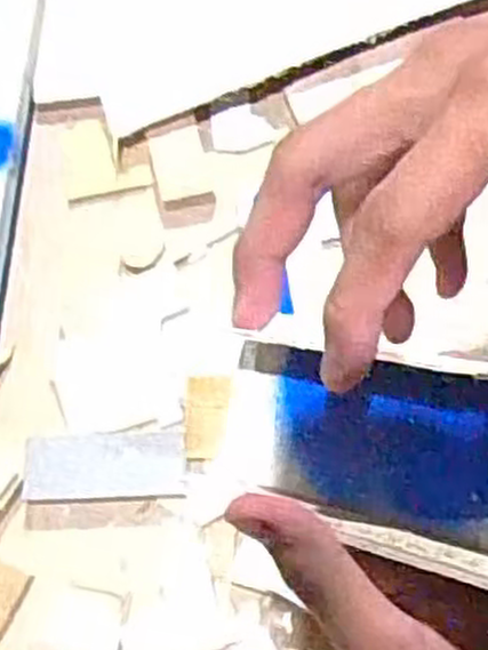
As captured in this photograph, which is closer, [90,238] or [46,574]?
[46,574]

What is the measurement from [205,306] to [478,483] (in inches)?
17.73

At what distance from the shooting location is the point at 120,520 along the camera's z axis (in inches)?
26.44

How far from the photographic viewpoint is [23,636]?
0.646 m

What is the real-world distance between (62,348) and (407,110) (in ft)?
1.605

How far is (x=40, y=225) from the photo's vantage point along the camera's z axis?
734 millimetres

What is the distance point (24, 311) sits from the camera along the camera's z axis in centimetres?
72.1

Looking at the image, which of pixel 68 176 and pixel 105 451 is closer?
pixel 105 451

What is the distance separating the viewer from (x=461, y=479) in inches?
10.38

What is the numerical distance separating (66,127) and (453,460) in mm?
567

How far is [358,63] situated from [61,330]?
1.018 feet

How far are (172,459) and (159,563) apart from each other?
0.249ft

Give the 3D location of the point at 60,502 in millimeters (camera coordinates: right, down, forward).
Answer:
(-134, 129, 667)

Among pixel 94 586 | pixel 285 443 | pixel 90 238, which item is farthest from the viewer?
pixel 90 238

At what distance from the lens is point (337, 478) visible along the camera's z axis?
28.4cm

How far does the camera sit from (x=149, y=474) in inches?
26.31

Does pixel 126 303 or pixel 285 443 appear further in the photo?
pixel 126 303

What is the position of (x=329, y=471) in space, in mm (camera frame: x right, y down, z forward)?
(27, 46, 286)

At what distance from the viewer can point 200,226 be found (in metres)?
0.722

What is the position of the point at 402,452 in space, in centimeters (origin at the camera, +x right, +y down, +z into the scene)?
(4.8, 3.9, 27.4)

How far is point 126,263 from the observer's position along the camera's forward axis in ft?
2.357

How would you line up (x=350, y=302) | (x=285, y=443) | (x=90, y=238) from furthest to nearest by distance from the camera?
(x=90, y=238)
(x=285, y=443)
(x=350, y=302)

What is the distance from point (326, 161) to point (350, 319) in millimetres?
50
